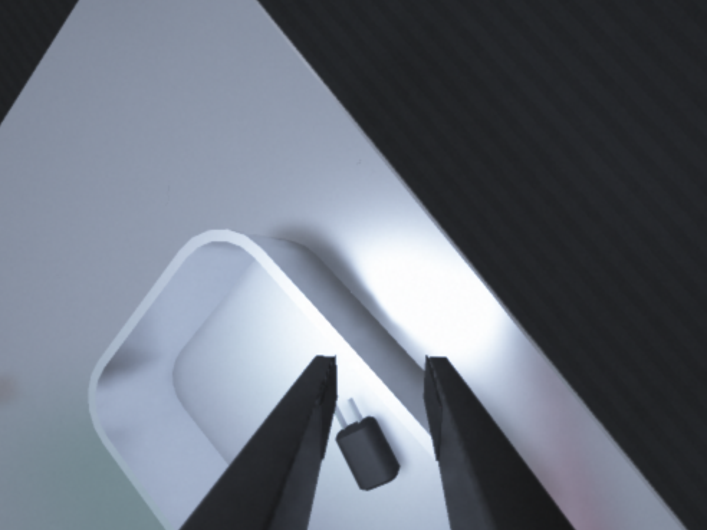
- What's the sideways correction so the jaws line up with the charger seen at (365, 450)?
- left 0.4 in
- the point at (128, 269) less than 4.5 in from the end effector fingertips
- no
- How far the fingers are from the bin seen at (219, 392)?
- 8.3 in
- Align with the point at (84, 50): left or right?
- left
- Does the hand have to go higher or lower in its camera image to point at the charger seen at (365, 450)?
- down
